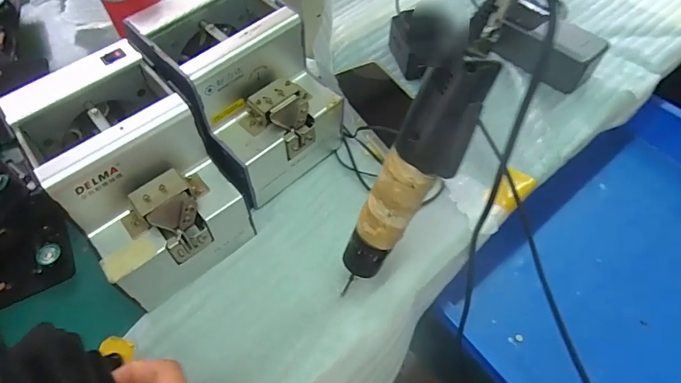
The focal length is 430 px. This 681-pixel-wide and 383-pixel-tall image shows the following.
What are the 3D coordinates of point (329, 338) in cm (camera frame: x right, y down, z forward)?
(-1.1, 12.7, 38.0)

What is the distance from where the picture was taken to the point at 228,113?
0.395m

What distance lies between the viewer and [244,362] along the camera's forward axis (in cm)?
36.6

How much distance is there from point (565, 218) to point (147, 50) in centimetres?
63.9

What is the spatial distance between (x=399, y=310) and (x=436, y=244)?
7.0cm

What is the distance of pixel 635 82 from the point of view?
55.6cm

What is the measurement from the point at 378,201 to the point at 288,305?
14.0cm

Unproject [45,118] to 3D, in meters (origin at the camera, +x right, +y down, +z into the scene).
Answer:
(-0.245, -0.060, 0.336)

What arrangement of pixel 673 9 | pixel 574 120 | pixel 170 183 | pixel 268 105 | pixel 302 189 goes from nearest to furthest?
pixel 170 183 → pixel 268 105 → pixel 302 189 → pixel 574 120 → pixel 673 9

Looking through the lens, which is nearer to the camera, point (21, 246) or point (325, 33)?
point (21, 246)

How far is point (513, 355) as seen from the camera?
2.008 ft

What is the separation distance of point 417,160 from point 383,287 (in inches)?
5.90

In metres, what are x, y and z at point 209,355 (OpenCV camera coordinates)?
(-0.114, 0.141, 0.367)

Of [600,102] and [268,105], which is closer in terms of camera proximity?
[268,105]

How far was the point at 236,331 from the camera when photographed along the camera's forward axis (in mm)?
378

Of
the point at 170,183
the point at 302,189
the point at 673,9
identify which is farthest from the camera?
the point at 673,9

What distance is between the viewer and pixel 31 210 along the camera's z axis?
0.397m

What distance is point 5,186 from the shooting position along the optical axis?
15.39 inches

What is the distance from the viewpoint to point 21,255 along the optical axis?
0.397 metres

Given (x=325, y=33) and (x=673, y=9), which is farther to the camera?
(x=673, y=9)

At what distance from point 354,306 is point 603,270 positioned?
0.466 meters

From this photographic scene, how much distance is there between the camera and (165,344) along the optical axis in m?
0.369

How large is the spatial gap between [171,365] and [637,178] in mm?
850
